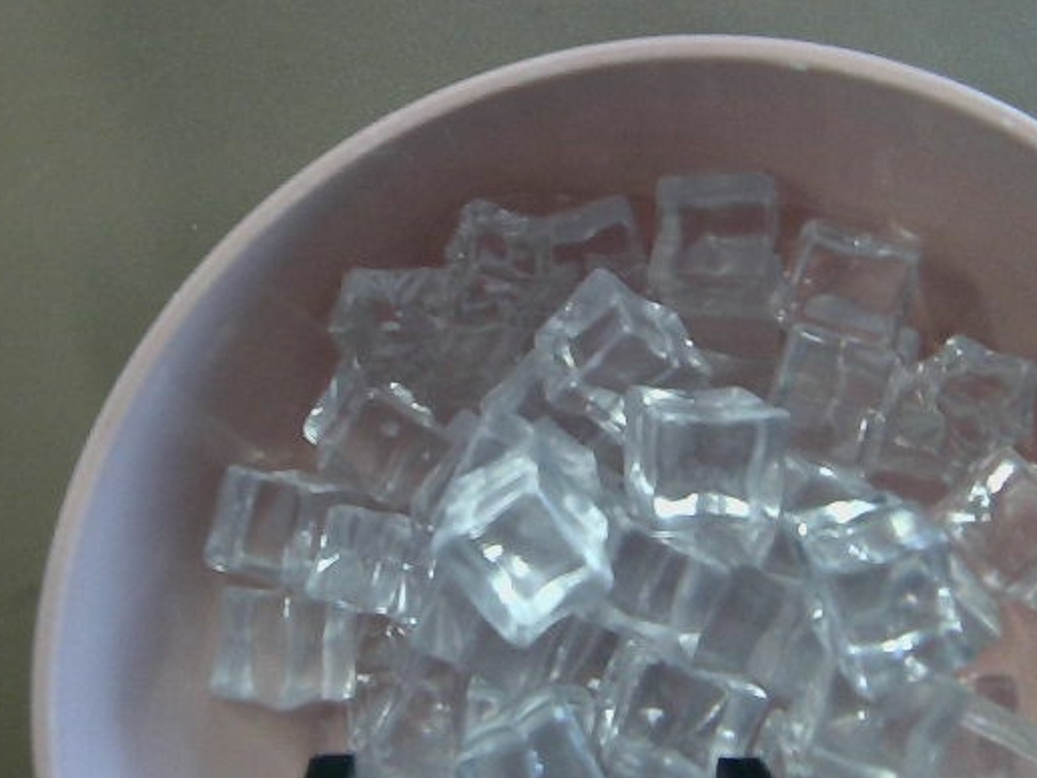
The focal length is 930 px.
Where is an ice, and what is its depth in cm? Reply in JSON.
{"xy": [285, 652], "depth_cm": 18.8}
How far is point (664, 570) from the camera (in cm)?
17.5
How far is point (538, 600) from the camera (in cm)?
15.5
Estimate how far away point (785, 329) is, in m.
0.18
